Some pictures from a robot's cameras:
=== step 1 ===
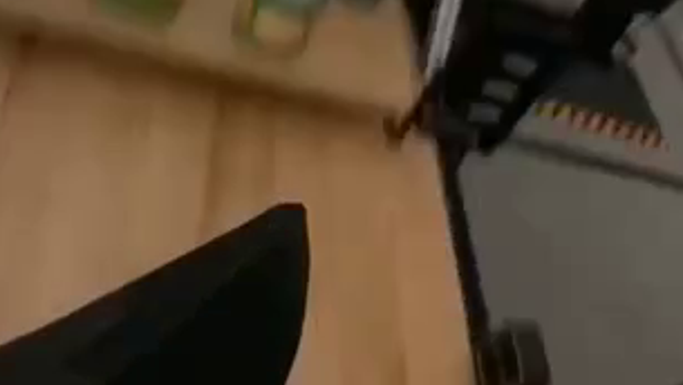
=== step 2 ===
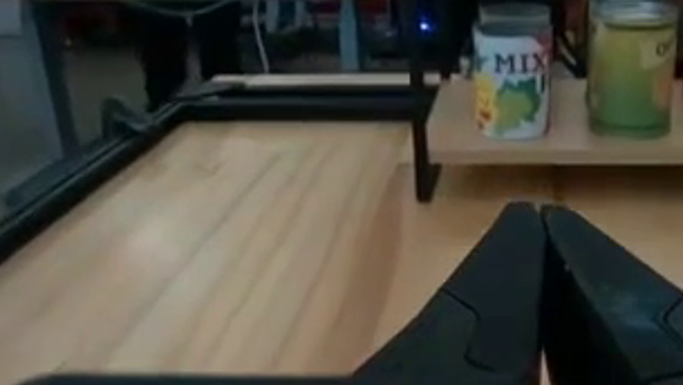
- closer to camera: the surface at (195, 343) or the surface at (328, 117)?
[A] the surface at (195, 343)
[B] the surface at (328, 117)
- A
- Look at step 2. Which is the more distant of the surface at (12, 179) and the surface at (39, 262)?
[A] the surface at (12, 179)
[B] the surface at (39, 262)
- A
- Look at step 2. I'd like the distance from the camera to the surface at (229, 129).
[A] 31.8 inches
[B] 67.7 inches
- A
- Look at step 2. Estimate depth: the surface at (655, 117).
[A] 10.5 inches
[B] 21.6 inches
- B
